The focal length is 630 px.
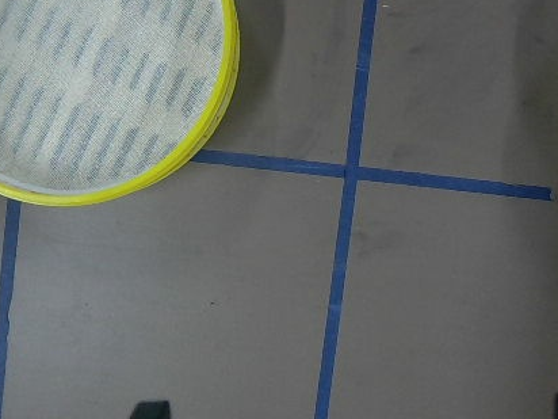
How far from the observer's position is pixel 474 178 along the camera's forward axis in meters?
0.46

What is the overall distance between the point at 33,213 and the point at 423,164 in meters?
0.29

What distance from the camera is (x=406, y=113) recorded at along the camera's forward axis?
0.46 meters

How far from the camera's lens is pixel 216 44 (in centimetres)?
41.7

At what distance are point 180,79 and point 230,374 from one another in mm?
221

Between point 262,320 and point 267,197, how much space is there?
9.3 cm

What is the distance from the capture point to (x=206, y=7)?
41.4cm

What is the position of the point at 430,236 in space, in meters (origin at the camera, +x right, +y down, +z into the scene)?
(0.114, 0.020, 0.467)

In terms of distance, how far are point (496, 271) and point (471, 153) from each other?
9.2cm

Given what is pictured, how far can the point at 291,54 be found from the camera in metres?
0.45

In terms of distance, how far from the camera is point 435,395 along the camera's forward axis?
18.92 inches

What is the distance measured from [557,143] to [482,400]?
205 mm

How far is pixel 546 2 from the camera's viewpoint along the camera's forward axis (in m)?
0.45

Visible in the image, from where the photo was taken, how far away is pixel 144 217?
0.47 meters

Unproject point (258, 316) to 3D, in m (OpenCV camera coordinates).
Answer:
(-0.015, 0.080, 0.475)

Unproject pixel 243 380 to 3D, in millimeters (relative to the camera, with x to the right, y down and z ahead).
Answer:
(-27, 128, 481)

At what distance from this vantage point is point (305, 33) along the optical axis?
45.1 cm

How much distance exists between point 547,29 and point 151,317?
366mm
